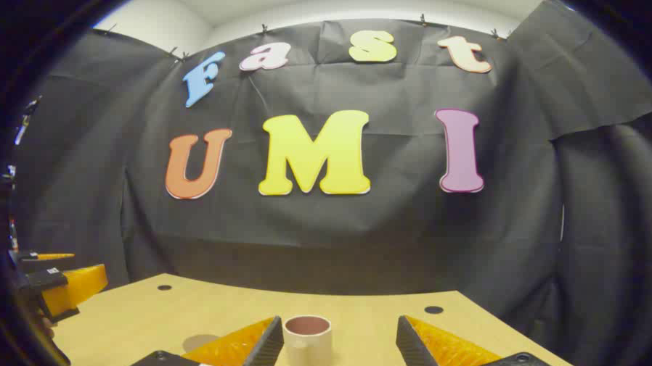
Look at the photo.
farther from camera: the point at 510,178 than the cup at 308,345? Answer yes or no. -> yes
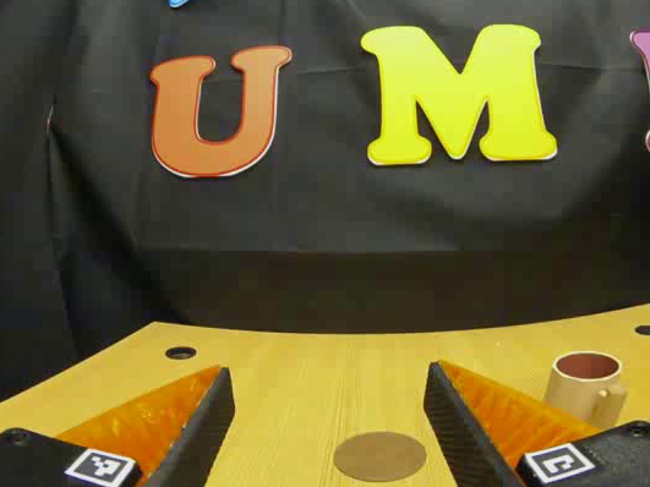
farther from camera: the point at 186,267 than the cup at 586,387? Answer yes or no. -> yes
